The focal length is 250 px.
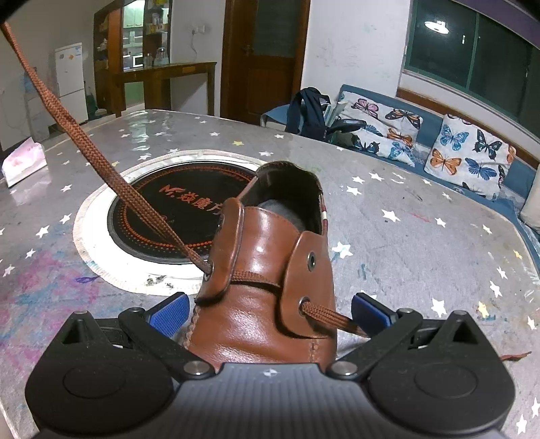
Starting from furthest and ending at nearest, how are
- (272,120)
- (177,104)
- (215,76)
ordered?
(177,104) → (215,76) → (272,120)

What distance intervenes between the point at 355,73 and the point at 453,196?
1645mm

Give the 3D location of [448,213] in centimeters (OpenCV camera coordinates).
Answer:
(30.8, -3.4, 35.2)

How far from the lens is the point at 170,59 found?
2.221 metres

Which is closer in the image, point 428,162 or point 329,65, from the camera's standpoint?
point 428,162

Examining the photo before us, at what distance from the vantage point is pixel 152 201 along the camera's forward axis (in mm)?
311

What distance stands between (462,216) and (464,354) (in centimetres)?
42.8

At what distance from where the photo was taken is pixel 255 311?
12.9 cm

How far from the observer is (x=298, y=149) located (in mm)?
476

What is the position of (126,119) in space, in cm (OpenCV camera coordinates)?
(-44.6, -35.4, 62.7)

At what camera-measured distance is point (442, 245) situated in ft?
0.934

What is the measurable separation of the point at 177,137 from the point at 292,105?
0.910 metres

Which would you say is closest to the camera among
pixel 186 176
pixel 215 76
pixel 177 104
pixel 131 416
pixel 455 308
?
pixel 131 416

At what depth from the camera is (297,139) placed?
1.717 feet

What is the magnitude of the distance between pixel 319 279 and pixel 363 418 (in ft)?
0.363

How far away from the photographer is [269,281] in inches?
5.18

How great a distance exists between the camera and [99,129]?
566mm

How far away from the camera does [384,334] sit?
0.072 m

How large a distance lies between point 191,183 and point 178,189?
0.078 ft

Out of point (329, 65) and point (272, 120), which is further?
point (329, 65)

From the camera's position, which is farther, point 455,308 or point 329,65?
point 329,65

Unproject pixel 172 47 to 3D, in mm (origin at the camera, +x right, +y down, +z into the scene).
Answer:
(-1107, -2119, 2110)

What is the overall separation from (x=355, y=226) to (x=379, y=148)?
133.0 centimetres
